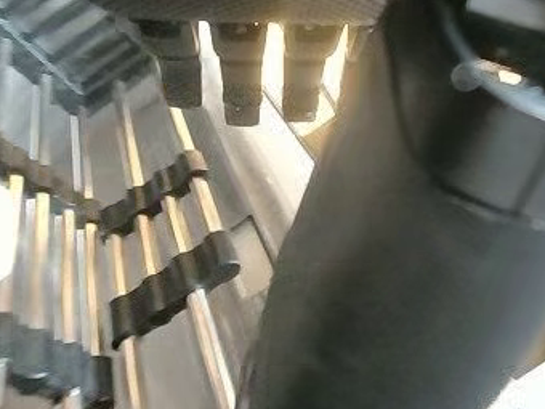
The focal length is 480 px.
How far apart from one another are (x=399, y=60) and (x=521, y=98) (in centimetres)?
1.4

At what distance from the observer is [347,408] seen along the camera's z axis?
0.077 meters

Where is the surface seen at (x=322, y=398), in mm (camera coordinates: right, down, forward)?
(8, 30, 78)

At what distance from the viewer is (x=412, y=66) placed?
5.3cm

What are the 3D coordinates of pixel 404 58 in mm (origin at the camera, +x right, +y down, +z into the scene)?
(15, -16, 53)

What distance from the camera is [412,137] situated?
2.14 inches

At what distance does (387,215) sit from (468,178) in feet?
0.036

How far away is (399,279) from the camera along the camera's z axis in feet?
0.203

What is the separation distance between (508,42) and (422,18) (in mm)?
11

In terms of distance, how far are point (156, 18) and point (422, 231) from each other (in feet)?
0.183

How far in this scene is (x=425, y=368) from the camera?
68mm

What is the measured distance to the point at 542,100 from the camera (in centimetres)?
4.8

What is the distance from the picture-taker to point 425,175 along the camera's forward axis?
0.055 meters

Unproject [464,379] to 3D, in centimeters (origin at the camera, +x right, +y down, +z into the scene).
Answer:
(2.6, 2.4, 6.9)

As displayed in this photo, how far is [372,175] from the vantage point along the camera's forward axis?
0.059 meters

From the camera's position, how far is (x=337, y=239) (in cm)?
6.6

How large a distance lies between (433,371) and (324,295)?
18 millimetres
